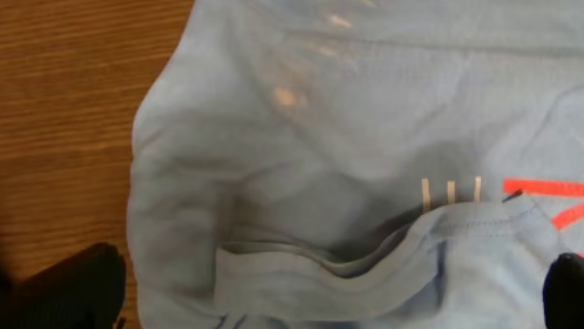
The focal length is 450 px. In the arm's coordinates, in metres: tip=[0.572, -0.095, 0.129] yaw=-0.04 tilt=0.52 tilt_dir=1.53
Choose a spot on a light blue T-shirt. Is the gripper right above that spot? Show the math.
Light blue T-shirt: at (426, 68)
Where the gripper would land: (334, 194)
Error right in the image ≈ 0.045 m
Error up in the image ≈ 0.065 m
Image right, in the arm's axes = (cos(yaw), sin(yaw)) = (cos(-0.04), sin(-0.04)) = (0.999, -0.040)
Image up, in the arm's axes = (-sin(yaw), cos(yaw)) = (0.040, 0.999)
Move = error right * image right + error up * image up = 0.045 * (0.999, -0.040) + 0.065 * (0.040, 0.999) = (0.048, 0.063) m
New position = tip + move = (0.572, -0.095) + (0.048, 0.063) = (0.620, -0.032) m
Length of the move = sqrt(0.048^2 + 0.063^2) = 0.079 m
Lined up (within 0.02 m)? 0.079 >= 0.02, so no
